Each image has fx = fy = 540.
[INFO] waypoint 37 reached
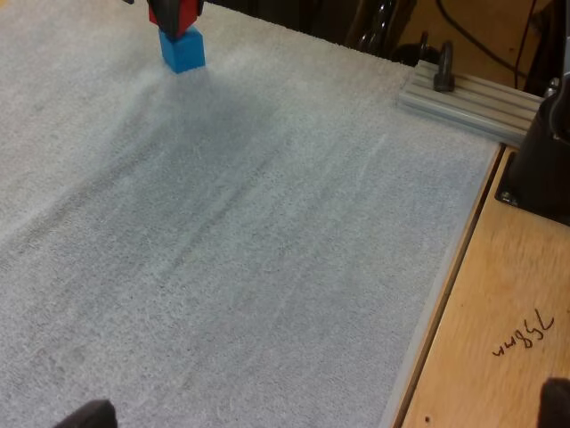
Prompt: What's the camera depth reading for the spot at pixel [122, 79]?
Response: About 62.8cm from the camera.

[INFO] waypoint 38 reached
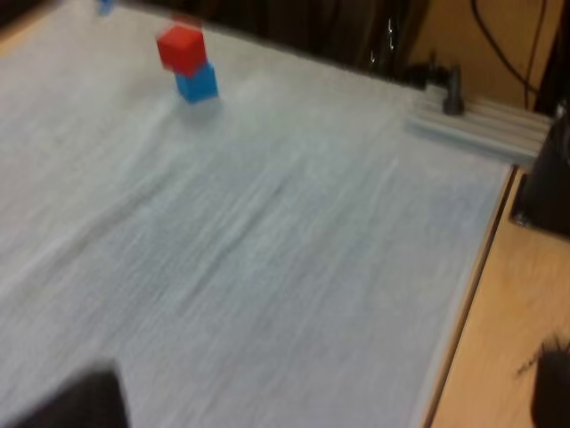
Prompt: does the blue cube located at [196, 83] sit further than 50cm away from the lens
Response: yep

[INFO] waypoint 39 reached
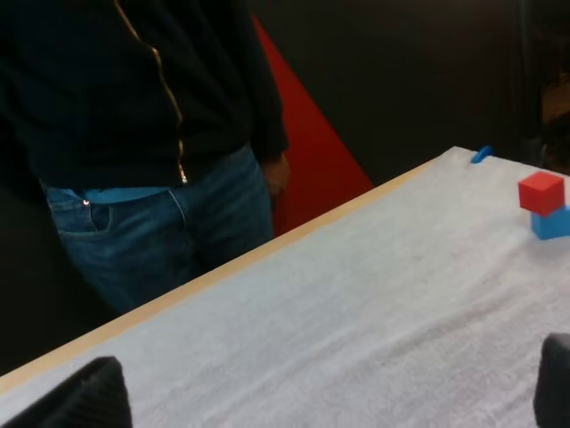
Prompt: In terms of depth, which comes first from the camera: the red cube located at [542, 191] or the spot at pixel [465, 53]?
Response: It looks like the red cube located at [542, 191] is nearer.

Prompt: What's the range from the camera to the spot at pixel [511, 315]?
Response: Somewhere near 53.9cm.

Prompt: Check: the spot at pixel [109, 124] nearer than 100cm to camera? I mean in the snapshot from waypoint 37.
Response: yep

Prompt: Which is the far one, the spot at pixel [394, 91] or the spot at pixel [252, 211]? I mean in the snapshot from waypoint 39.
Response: The spot at pixel [394, 91], by depth.

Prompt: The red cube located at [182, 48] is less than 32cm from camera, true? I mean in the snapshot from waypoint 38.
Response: nope

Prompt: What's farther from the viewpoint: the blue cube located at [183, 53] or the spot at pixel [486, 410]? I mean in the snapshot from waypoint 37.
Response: The blue cube located at [183, 53] is more distant.

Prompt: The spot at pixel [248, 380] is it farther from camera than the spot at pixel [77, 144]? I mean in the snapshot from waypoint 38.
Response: nope

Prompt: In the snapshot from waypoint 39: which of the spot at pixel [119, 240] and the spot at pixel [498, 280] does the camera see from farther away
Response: The spot at pixel [119, 240] is more distant.

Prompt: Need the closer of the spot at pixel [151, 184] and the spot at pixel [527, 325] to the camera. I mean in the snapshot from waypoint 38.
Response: Closer: the spot at pixel [527, 325]

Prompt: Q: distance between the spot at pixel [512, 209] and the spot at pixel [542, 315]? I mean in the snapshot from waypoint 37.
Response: Best guess: 11.5cm.

